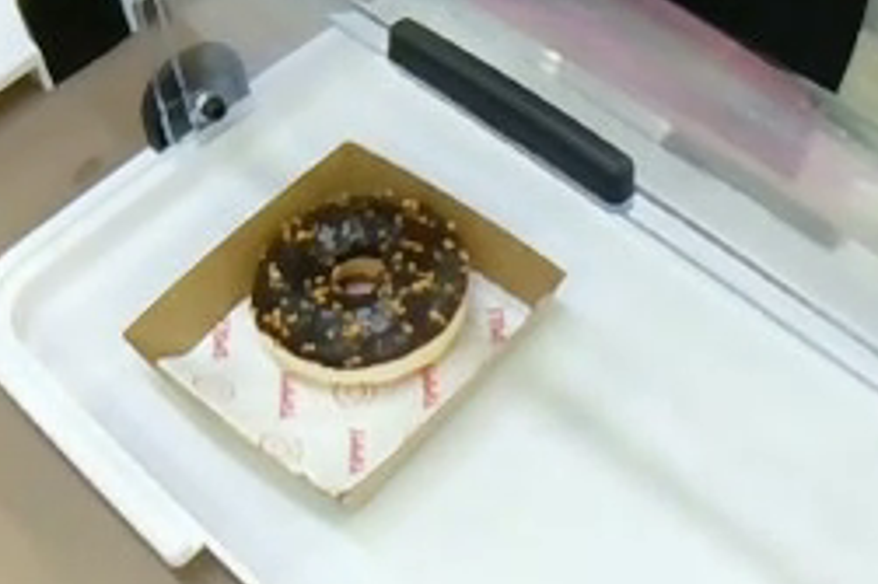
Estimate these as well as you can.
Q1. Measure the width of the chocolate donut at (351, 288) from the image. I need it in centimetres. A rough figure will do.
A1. 9 cm

